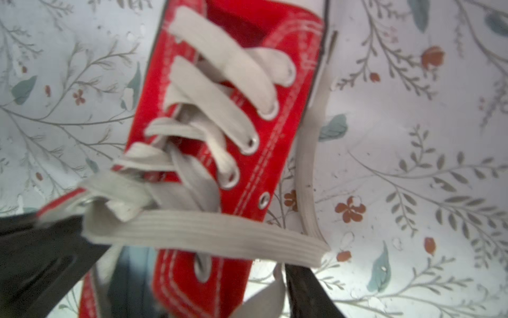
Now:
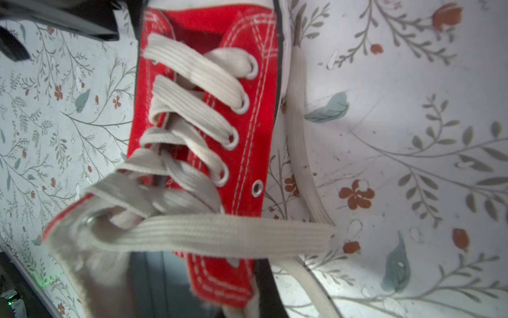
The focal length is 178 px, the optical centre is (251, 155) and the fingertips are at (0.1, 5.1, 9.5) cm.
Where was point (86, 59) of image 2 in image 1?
[29, 36]
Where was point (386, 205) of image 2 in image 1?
[375, 218]
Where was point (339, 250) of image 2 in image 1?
[333, 259]
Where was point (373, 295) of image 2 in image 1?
[360, 296]
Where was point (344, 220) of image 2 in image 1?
[338, 232]
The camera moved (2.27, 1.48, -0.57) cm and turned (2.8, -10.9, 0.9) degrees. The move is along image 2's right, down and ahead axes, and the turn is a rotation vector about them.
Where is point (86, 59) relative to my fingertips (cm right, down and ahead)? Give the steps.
In image 1: (29, 36)
Lens distortion: small
Corrected for the turn = (29, 36) rotated by (-2.8, 10.9, -0.9) degrees = (102, 70)
Shift in x = 102 - 86 = 16 px
Pixels from centre = 102 - 251 = -149 px
Depth = (focal length * move right - pixels from centre * move ahead) / shift = (178 * 2.27 - (-149) * (-0.57)) / 16 = (404.06 - 84.93) / 16 = 319.13 / 16 = 19.9 cm
Right of the camera: about -18.6 cm
Down from the camera: about -10.1 cm
From the fingertips = (right, down, depth) - fingertips = (-18.6, -10.1, 19.9) - (0.1, 5.1, 9.5) = (-18.7, -15.2, 10.4) cm
Would closing now pinch that exact spot? no
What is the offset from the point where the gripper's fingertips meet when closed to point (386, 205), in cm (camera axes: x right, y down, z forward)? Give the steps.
In image 1: (375, 218)
Lens distortion: small
Corrected for the turn = (375, 218) rotated by (-2.8, 10.9, -0.9) degrees = (439, 238)
Shift in x = 439 - 386 = 53 px
Pixels from centre = 439 - 251 = 188 px
Depth = (focal length * move right - pixels from centre * move ahead) / shift = (178 * 2.27 - 188 * (-0.57)) / 53 = (404.06 - (-107.16)) / 53 = 511.22 / 53 = 9.6 cm
Right of the camera: about 7.3 cm
Down from the camera: about 2.5 cm
From the fingertips = (right, down, depth) - fingertips = (7.3, 2.5, 9.6) - (0.1, 5.1, 9.5) = (7.2, -2.6, 0.1) cm
Would closing now pinch that exact spot? no
